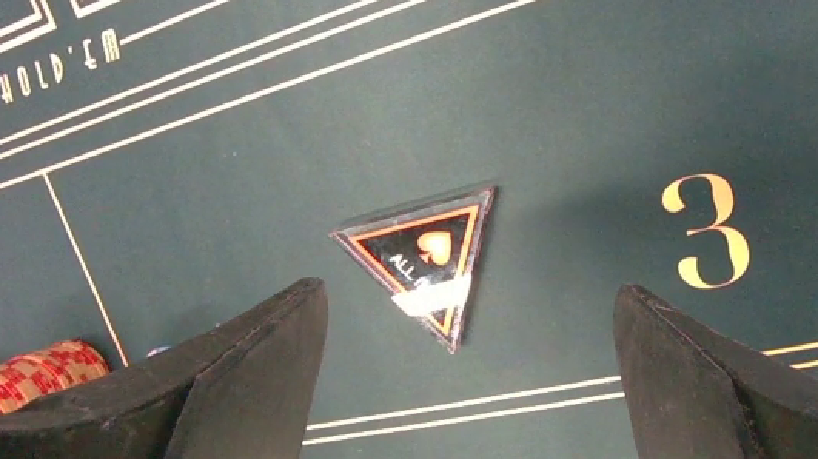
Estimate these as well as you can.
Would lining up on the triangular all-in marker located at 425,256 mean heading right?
no
